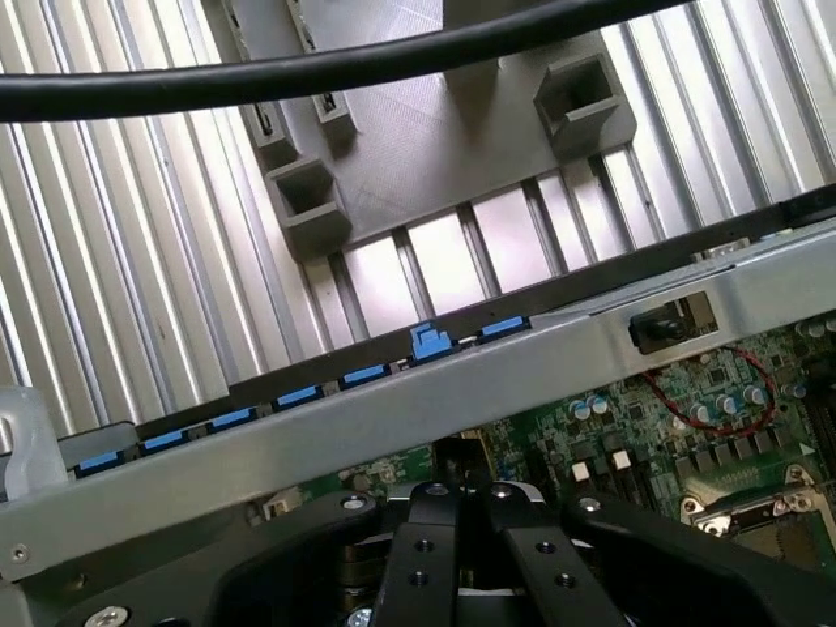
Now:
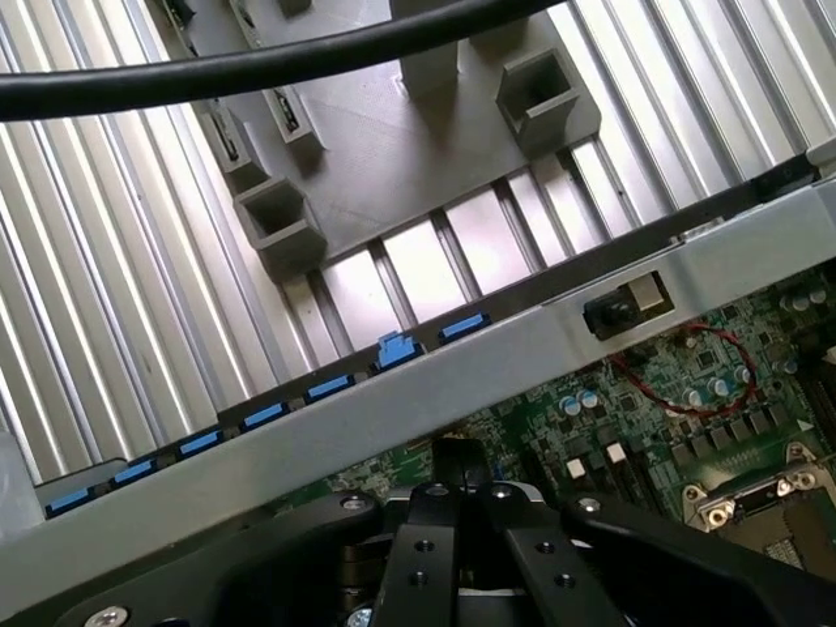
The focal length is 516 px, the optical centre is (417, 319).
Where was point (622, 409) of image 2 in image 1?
[630, 417]
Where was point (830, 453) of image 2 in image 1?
[828, 479]
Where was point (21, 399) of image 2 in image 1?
[31, 348]
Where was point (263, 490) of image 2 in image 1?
[297, 471]
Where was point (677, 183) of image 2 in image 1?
[704, 198]
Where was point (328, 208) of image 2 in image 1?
[356, 192]
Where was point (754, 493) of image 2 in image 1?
[750, 510]
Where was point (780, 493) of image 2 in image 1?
[776, 512]
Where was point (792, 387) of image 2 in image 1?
[798, 411]
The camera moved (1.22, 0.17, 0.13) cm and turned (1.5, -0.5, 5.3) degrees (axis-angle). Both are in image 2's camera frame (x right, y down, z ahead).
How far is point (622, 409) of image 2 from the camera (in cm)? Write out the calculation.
Match in image 1: (630, 417)
Lens distortion: small
Without the rotation = (630, 417) rotated by (-1.5, 0.5, -5.3) degrees = (645, 411)
Shift in x = 645 - 622 = 23 px
Pixels from centre = 645 - 417 = 228 px
Depth = (focal length · move right - pixels from centre · move ahead) / shift = (516 · 1.22 - 228 · 0.13) / 23 = (629.52 - 29.64) / 23 = 599.88 / 23 = 26.1 cm
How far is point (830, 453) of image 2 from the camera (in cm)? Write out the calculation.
Match in image 1: (828, 479)
Lens distortion: small
Without the rotation = (828, 479) rotated by (-1.5, 0.5, -5.3) degrees = (852, 456)
Shift in x = 852 - 830 = 22 px
Pixels from centre = 852 - 417 = 435 px
Depth = (focal length · move right - pixels from centre · move ahead) / shift = (516 · 1.22 - 435 · 0.13) / 22 = (629.52 - 56.55) / 22 = 572.97 / 22 = 26.0 cm
